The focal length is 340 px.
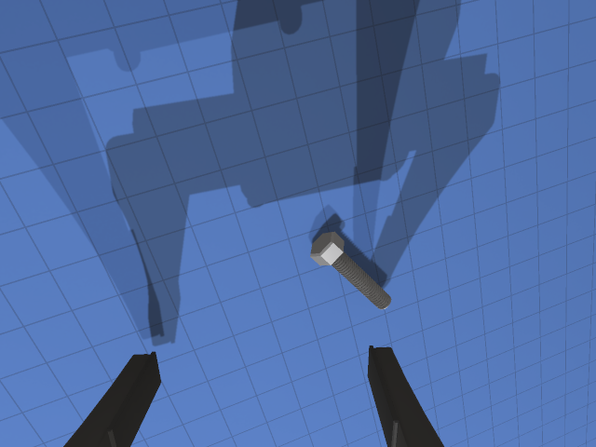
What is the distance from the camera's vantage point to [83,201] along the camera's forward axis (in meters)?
0.091

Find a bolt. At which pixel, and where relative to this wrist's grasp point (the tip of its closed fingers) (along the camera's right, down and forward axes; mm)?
(334, 256), offset (21, -31, 3)

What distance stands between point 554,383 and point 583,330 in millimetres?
28

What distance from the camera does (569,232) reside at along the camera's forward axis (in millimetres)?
133

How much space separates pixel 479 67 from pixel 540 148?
0.127 feet

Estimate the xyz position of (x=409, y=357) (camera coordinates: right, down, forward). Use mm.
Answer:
(43, 52, 132)

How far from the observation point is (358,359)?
0.127m

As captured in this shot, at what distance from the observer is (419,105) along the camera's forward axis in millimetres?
105

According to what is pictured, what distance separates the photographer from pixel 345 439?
5.35 inches

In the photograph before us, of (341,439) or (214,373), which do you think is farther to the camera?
(341,439)

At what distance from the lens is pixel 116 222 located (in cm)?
9.4

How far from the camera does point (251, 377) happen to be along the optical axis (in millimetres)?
118

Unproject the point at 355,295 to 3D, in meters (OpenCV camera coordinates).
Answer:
(0.020, 0.025, 0.119)

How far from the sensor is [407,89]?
0.337 feet

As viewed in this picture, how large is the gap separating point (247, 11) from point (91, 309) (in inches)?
3.65

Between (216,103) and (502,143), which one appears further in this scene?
(502,143)

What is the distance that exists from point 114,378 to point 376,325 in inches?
3.49

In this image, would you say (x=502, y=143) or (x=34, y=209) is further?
(x=502, y=143)
